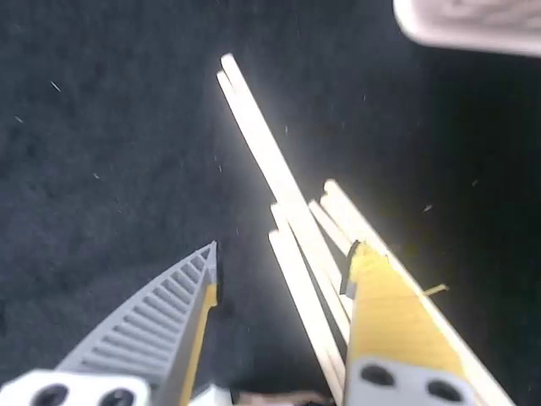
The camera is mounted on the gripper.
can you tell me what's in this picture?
a gripper with ribbed fingers is over a loose bunch of pale, thin sticks on a dark surface, with part of a pale pinkish object in the top right corner.
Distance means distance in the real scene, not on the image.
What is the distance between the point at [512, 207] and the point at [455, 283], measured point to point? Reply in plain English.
About 4.6 cm.
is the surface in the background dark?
yes, it's dark
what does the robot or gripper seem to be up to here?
it seems to be reaching in to pick up some of the thin sticks.
